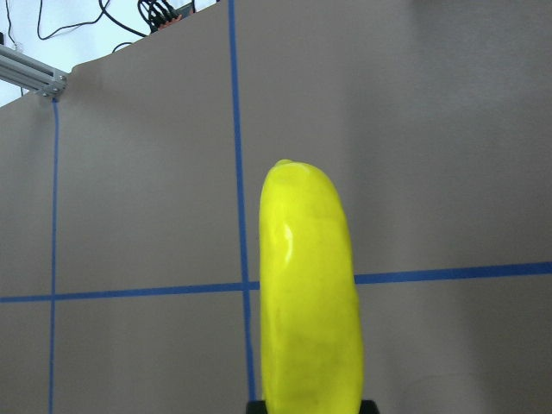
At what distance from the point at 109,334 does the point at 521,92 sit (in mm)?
614

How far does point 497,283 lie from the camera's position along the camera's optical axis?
36.3 cm

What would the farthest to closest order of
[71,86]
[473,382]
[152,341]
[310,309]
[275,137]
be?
[71,86]
[152,341]
[275,137]
[473,382]
[310,309]

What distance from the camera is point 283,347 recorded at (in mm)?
108

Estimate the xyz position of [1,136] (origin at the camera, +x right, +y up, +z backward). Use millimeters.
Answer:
(-574, 144, -827)

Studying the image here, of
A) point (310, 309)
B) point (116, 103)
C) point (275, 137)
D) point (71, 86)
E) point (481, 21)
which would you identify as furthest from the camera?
point (71, 86)

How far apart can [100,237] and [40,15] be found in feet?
2.41

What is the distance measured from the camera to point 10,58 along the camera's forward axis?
2.021 feet

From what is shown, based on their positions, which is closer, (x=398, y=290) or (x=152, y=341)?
(x=398, y=290)

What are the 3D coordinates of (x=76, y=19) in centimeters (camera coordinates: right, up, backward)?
(-47.0, 43.8, -93.2)

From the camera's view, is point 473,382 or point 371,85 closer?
point 473,382

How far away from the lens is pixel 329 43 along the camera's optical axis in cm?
47.6

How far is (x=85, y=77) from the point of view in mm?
705

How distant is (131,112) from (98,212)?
6.72 inches

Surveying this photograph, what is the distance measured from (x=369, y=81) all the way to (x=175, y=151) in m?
0.29

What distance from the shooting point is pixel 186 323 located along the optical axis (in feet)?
1.75

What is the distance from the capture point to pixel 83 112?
0.70 meters

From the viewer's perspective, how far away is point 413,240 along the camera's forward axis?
1.324ft

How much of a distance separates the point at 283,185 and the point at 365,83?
1.171 ft

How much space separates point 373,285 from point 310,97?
0.23 m

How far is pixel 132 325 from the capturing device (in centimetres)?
58.2

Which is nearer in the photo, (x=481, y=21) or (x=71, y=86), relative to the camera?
(x=481, y=21)

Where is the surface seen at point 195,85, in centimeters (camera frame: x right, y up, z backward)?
(-11.7, 17.3, -57.4)
